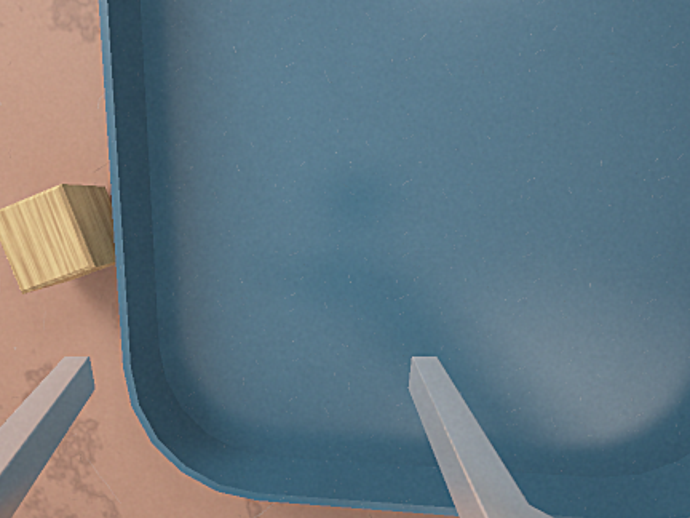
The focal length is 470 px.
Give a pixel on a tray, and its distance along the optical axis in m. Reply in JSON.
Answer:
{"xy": [460, 187], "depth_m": 0.211}

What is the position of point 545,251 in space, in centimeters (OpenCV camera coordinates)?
(8.6, -0.3, 21.4)

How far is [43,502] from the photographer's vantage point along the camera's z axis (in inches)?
9.40

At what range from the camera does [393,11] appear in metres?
0.203

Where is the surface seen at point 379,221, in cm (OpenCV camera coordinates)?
(1.4, -1.7, 21.3)

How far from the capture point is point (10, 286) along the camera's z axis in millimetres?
224

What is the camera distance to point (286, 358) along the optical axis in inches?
8.75

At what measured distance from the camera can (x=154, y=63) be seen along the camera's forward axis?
0.206 metres

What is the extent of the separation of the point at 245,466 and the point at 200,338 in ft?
0.213

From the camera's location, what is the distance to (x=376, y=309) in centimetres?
21.8

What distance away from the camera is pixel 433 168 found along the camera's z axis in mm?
210

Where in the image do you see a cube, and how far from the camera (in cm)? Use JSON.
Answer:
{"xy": [56, 235], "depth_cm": 18.3}

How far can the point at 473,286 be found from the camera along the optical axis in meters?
0.216
